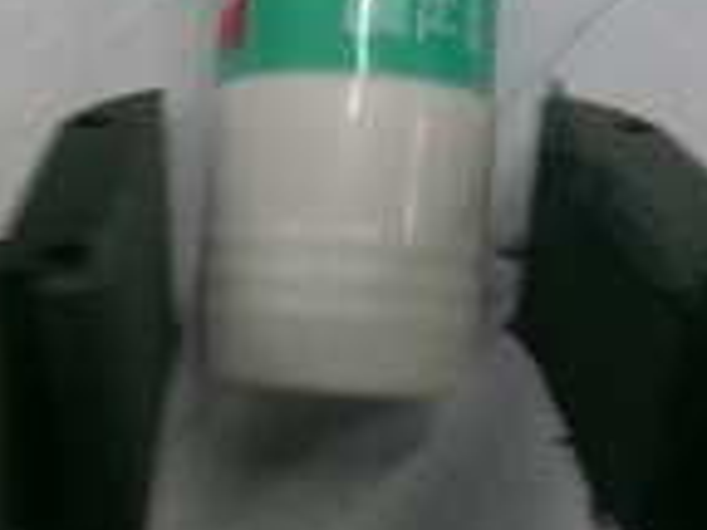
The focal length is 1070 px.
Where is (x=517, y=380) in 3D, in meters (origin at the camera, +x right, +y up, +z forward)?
(0.017, -0.012, 0.112)

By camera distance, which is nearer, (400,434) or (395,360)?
(395,360)

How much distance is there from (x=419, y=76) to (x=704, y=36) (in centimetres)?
4.5

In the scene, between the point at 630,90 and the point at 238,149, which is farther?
the point at 630,90

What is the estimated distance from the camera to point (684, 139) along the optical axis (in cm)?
11.6

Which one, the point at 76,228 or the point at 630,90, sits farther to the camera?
the point at 630,90

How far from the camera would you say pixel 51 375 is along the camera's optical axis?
7.1cm

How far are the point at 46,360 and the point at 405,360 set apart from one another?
30mm

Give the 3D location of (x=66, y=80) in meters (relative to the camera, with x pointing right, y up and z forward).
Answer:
(-0.029, 0.019, 0.106)

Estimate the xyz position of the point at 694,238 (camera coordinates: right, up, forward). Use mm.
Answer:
(23, 2, 75)

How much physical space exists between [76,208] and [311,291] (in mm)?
20

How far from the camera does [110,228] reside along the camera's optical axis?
75 millimetres

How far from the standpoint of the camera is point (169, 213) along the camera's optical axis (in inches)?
3.98

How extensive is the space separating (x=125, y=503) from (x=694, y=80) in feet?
0.25

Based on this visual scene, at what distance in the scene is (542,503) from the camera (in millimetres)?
112

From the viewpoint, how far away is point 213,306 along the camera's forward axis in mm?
90

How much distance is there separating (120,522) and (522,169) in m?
0.06

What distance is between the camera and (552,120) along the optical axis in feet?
0.31

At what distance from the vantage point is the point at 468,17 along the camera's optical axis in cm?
9.0

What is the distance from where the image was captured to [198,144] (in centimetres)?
10.8
